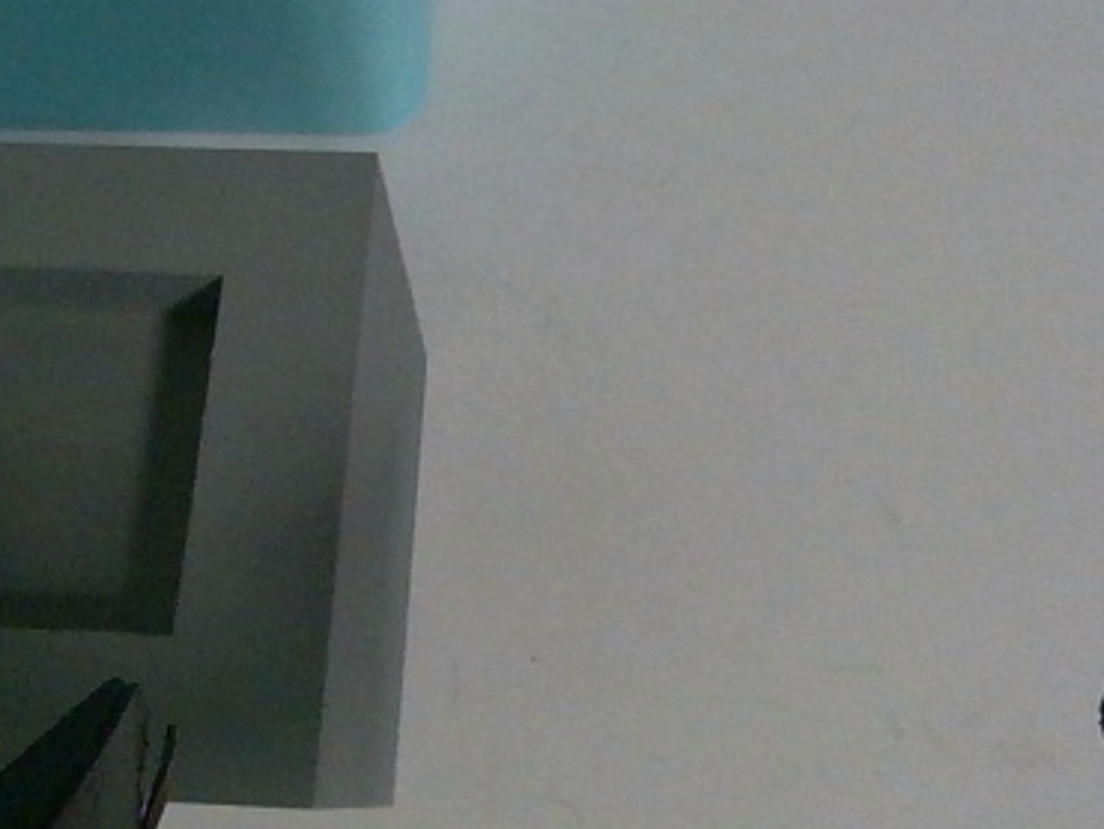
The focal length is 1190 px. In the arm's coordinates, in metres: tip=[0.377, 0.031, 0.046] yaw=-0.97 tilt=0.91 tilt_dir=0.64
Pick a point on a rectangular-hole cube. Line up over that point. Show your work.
Rectangular-hole cube: at (34, 475)
Going straight down, the gripper lands at: (550, 810)
Offset right in the image: about -0.075 m
Offset up in the image: about 0.039 m
Image right, in the arm's axes = (cos(yaw), sin(yaw)) = (cos(-0.97), sin(-0.97)) = (0.565, -0.825)
Image up, in the arm's axes = (-sin(yaw), cos(yaw)) = (0.825, 0.565)
Move = offset right * image right + offset up * image up = -0.075 * (0.565, -0.825) + 0.039 * (0.825, 0.565) = (-0.010, 0.084) m
Target = tip + move = (0.377, 0.031) + (-0.010, 0.084) = (0.367, 0.115) m
Distance to move = sqrt((-0.010)^2 + 0.084^2) = 0.085 m
Lined up to begin with (within 0.02 m)? 0.085 >= 0.02, so no
